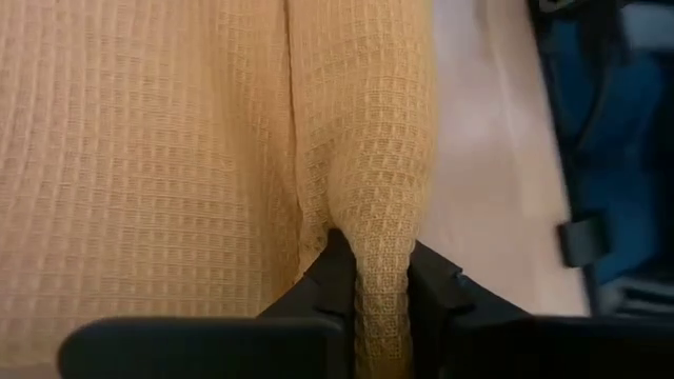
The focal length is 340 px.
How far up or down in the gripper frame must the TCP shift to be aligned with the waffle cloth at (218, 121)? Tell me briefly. 0.04 meters up relative to the gripper axis.
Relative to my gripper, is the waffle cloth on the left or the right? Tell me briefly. Left, judging by the image.
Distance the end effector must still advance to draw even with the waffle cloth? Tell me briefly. The waffle cloth: 0.02 meters.
